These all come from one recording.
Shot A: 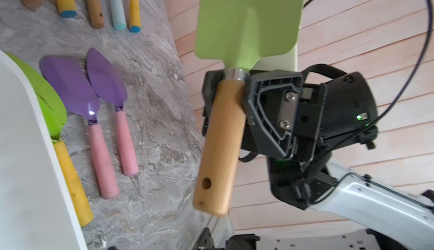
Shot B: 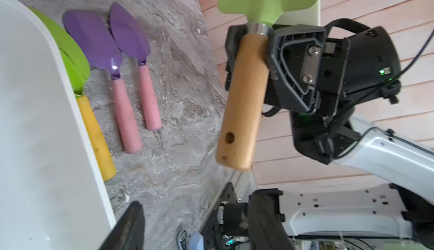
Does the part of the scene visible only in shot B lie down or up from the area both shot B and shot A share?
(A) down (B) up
(A)
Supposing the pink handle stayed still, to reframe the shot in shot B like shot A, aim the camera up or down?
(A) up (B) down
(A)
